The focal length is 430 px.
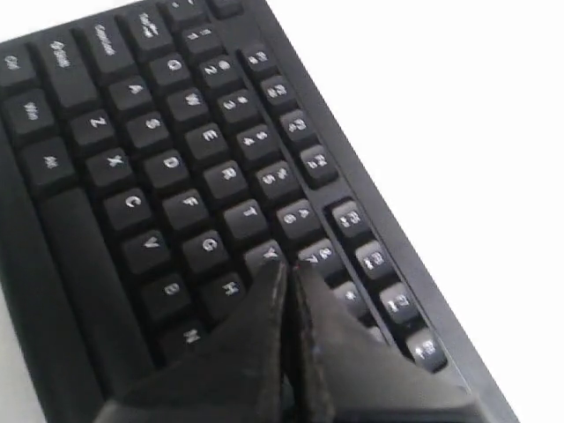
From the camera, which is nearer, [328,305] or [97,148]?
[328,305]

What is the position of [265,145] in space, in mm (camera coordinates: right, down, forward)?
(-7, -20, 184)

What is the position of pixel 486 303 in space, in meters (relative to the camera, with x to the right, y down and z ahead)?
(0.094, 0.051, 0.201)

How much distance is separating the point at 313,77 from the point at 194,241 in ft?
0.369

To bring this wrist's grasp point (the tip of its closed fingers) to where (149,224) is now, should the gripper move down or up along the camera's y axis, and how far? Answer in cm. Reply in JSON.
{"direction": "up", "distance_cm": 2.2}

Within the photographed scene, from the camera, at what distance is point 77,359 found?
0.498ft

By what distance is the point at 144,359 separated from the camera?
0.153m

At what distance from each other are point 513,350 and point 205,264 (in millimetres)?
142

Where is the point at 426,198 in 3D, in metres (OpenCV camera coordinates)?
(0.071, 0.003, 0.215)

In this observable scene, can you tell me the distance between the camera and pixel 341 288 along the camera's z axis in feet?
0.549

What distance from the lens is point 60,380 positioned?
5.92 inches

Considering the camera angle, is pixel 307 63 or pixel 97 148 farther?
pixel 307 63

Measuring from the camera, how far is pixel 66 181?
6.67 inches

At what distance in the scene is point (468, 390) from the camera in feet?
0.538

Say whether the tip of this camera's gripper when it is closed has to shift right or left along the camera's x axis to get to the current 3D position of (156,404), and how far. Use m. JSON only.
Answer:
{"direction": "left", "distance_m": 0.016}

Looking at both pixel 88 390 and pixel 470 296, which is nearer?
pixel 88 390

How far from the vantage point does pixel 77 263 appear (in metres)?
0.160

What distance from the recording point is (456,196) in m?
0.218

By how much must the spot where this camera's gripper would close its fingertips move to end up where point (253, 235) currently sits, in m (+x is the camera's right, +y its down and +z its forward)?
(-0.013, -0.017, 0.051)

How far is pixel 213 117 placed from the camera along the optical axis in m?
0.190

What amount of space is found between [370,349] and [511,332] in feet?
0.521

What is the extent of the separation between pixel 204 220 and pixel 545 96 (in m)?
0.206

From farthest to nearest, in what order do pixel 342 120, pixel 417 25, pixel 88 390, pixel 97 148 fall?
pixel 417 25
pixel 342 120
pixel 97 148
pixel 88 390

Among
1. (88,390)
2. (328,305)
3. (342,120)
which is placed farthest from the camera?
(342,120)

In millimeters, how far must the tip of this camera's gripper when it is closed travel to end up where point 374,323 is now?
59

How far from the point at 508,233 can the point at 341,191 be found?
0.304 ft

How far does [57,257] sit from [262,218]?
7.7 centimetres
